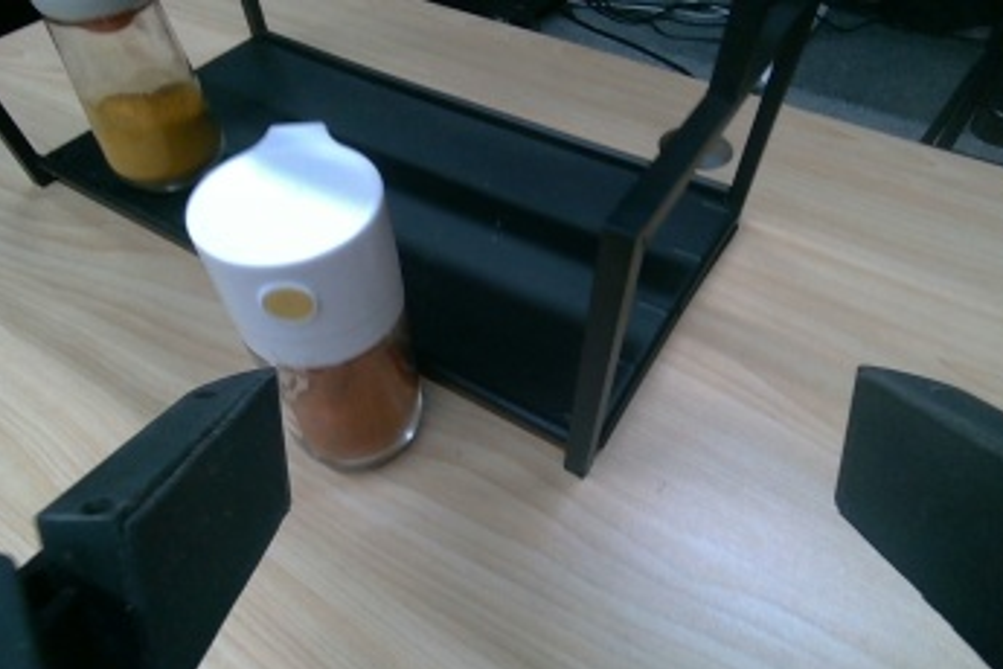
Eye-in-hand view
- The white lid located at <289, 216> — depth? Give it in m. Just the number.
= 0.184
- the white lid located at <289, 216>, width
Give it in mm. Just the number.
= 54
